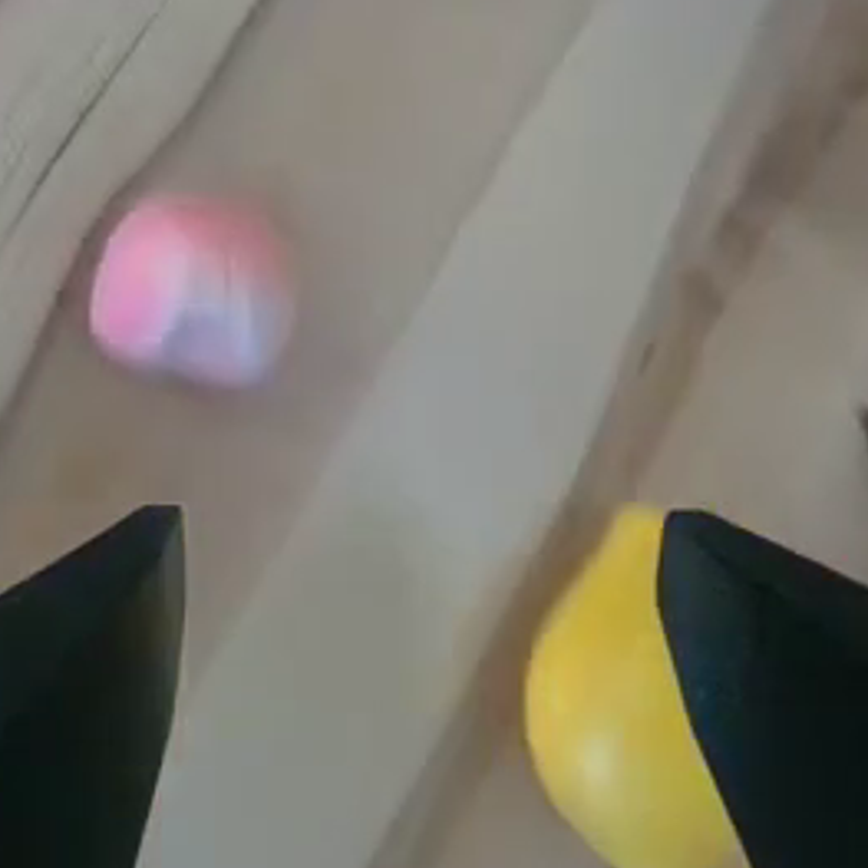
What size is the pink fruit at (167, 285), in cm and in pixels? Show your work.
Physical size ≈ 3.1 cm
Edges: (94, 275), (290, 303)
Size in pixels = sqrt((290 - 94)^2 + (303 - 275)^2) = 198 px
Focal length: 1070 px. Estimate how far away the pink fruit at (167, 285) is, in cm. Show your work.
Depth = focal length * physical size / size in pixels = 1070 * 3.1 / 198 = 16.8 cm
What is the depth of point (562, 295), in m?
0.207
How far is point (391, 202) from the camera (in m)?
0.200
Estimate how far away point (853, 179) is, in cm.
22.2
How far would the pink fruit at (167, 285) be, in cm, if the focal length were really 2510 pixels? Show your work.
Depth = focal length * physical size / size in pixels = 2510 * 3.1 / 198 = 39.3 cm
